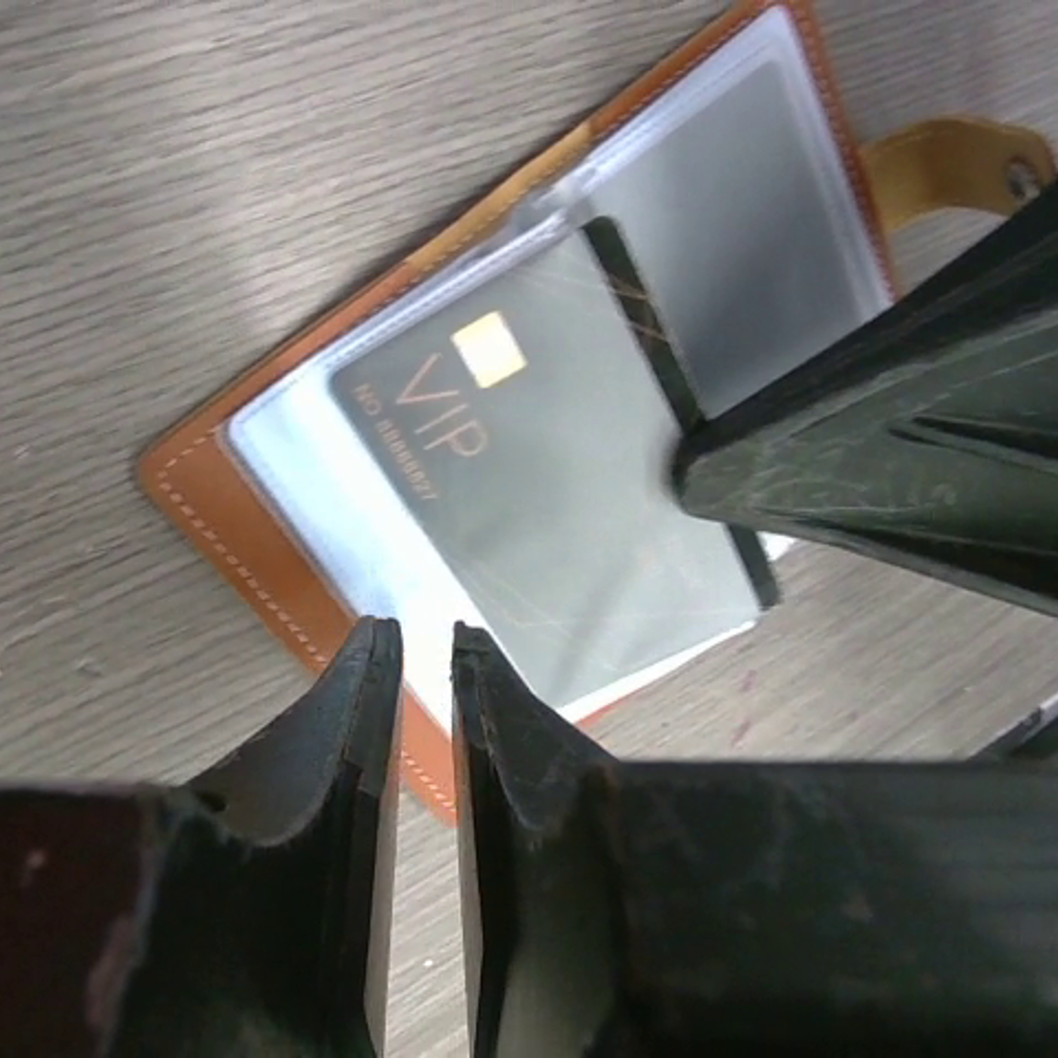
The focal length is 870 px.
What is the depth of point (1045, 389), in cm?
12.9
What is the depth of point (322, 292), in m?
0.145
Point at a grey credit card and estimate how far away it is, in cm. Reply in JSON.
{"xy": [516, 417], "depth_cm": 16.0}
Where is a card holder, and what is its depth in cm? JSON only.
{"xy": [737, 188], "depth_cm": 17.3}
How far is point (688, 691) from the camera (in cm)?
21.6
